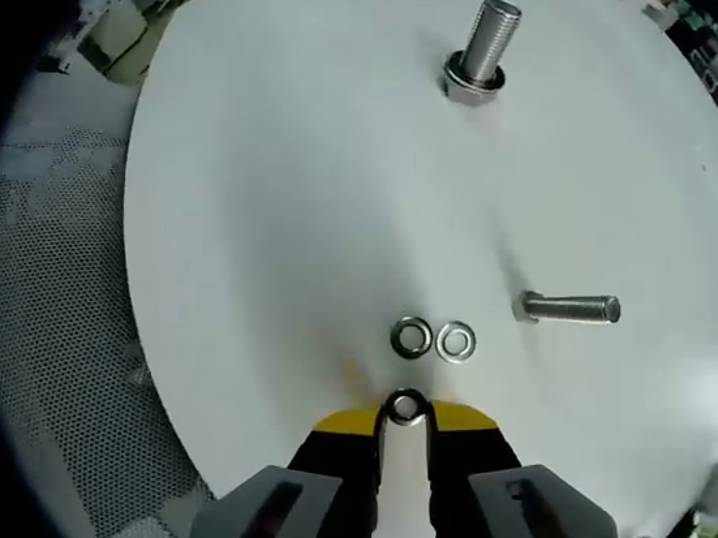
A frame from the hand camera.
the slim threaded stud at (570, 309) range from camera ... 8 centimetres
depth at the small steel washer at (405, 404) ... 11 centimetres
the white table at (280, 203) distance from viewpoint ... 13 centimetres
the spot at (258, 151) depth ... 13 centimetres
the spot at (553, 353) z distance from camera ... 11 centimetres
